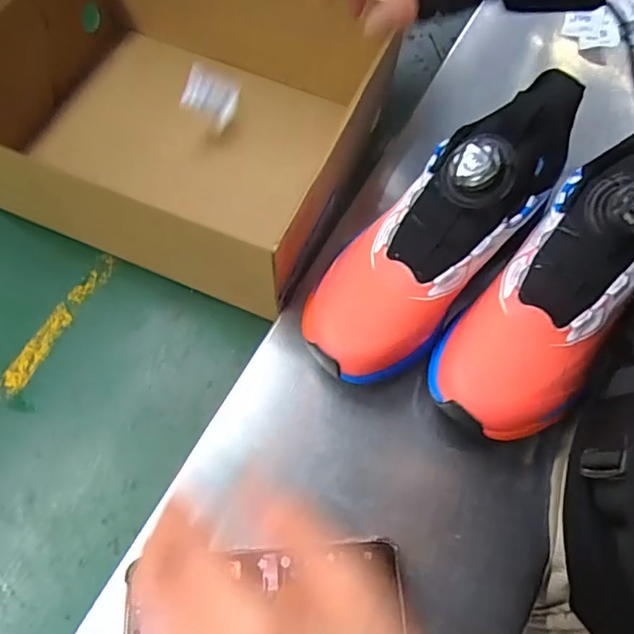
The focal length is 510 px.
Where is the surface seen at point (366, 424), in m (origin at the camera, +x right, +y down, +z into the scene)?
(0.035, 0.076, 0.361)

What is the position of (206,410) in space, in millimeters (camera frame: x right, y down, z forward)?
(-84, 71, 389)

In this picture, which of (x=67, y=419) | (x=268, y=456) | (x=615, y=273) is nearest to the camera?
(x=615, y=273)

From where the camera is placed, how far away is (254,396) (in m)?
0.363

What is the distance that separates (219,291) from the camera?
41.8cm

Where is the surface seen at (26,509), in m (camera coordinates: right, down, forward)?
(-0.203, 0.134, 0.359)

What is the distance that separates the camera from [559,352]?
1.040 feet

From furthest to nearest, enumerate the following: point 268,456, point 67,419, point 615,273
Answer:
point 67,419
point 268,456
point 615,273

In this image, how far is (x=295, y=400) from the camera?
0.363 m

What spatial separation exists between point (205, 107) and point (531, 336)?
0.325m

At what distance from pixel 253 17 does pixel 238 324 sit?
269 millimetres

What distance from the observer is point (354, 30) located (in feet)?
1.407

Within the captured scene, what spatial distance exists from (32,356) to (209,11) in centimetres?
33.0

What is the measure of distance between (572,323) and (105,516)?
336 mm

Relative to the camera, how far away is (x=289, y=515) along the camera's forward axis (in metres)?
0.328

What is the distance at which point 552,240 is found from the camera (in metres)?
0.316

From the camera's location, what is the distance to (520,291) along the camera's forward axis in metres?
0.318

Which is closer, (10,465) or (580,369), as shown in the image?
(580,369)

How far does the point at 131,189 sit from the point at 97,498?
0.274 m

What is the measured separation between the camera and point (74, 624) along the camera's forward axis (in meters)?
0.333

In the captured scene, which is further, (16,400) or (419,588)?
(16,400)

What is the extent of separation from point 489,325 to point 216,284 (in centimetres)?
21.5

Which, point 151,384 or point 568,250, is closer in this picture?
point 568,250
